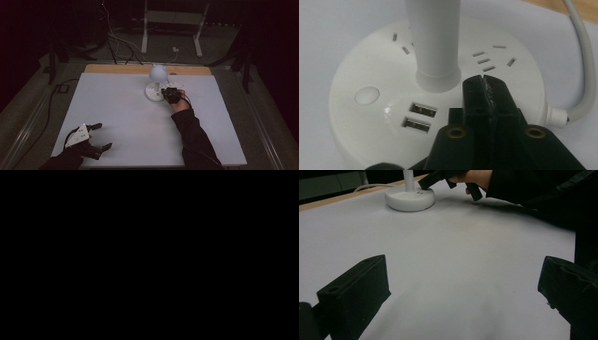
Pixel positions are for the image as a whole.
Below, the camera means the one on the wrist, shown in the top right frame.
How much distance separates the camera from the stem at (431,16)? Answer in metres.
About 0.088 metres.
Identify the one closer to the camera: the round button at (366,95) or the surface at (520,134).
The surface at (520,134).
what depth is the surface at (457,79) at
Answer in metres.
About 0.122 metres.
